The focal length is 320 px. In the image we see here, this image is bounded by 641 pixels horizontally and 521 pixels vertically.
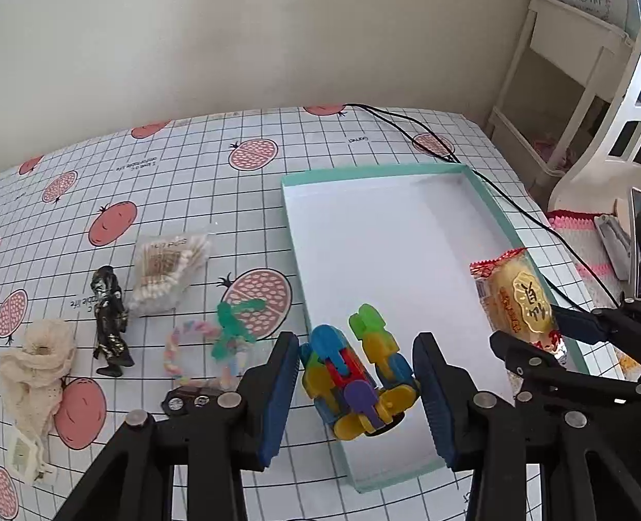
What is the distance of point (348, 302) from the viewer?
273 mm

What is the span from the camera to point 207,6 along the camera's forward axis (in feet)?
1.158

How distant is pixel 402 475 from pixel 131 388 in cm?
22.2

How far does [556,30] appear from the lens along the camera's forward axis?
0.997 feet

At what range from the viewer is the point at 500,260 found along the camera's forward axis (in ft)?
0.609

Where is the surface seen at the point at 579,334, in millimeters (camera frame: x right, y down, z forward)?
(161, 47, 146)

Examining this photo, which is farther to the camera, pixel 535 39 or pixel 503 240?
pixel 535 39

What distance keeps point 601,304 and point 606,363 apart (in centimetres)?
8.6

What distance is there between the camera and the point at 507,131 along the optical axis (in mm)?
498

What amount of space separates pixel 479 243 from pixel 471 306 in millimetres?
83

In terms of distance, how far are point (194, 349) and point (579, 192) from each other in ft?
1.691

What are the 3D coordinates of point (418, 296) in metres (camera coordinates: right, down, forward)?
(0.089, 0.033, 0.278)

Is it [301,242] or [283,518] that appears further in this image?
[301,242]

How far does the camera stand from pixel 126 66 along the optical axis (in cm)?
39.6

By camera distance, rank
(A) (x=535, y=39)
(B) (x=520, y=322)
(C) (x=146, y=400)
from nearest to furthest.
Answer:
(B) (x=520, y=322) < (C) (x=146, y=400) < (A) (x=535, y=39)

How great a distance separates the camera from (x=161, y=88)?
17.62 inches

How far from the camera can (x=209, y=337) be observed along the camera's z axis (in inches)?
9.41

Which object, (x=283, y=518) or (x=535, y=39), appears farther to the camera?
(x=535, y=39)

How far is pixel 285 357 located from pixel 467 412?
2.17 inches

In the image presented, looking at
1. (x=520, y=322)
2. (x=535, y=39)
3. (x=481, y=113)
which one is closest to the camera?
(x=520, y=322)

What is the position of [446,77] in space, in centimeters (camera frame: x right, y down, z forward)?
(22.9, -34.8, 49.2)

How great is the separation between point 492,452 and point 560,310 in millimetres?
165

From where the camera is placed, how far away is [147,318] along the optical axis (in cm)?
25.7
